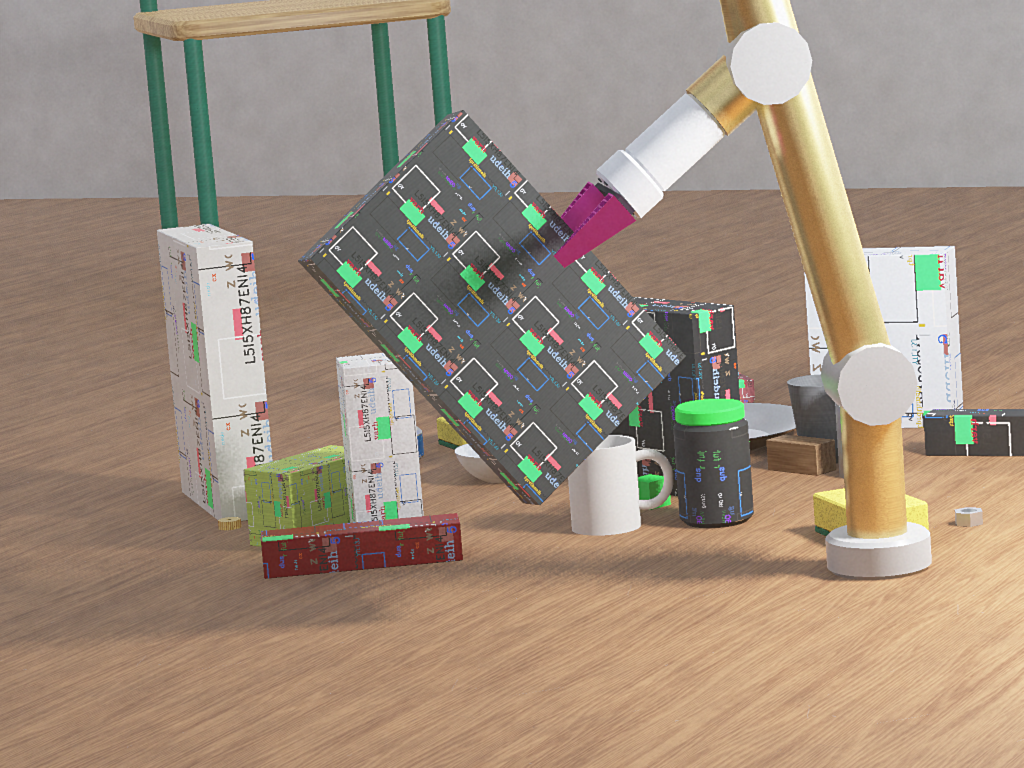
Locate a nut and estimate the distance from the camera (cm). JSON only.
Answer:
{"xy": [968, 517], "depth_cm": 309.3}

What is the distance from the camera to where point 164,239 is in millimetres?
3473

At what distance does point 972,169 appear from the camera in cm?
574.6

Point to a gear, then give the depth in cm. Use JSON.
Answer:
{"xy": [229, 523], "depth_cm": 334.1}

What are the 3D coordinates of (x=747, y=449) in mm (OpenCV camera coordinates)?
(237, 66, 3179)

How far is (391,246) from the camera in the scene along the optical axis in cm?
282.4

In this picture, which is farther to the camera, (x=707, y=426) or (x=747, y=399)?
(x=747, y=399)

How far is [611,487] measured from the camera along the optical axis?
3175mm

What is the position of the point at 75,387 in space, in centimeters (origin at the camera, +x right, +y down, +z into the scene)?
(-59.9, 0.5, 432.6)

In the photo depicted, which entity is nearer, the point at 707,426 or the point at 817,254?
the point at 817,254

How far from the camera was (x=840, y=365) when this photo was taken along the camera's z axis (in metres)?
2.89

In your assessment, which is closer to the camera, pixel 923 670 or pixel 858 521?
pixel 923 670

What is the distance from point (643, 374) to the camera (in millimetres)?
2894

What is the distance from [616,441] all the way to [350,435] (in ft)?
0.90

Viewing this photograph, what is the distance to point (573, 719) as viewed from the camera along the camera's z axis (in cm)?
253.8

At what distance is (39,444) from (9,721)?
1287 millimetres

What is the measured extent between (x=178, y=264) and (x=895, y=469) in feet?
2.95

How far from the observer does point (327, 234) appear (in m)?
2.84

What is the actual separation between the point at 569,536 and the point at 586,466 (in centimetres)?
7.5
